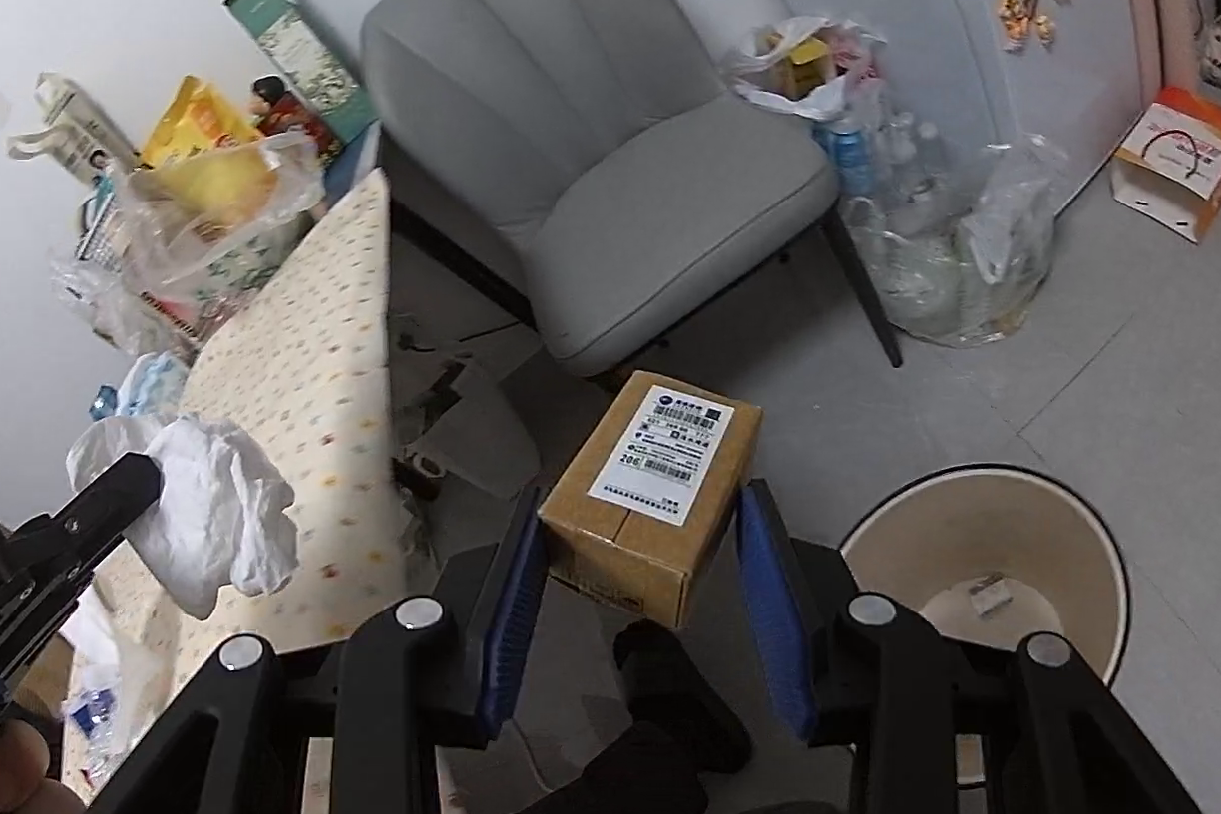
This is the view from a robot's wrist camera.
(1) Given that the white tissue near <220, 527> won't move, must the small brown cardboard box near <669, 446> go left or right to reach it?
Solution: left
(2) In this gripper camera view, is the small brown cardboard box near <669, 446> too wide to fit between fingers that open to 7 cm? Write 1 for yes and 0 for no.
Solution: 0
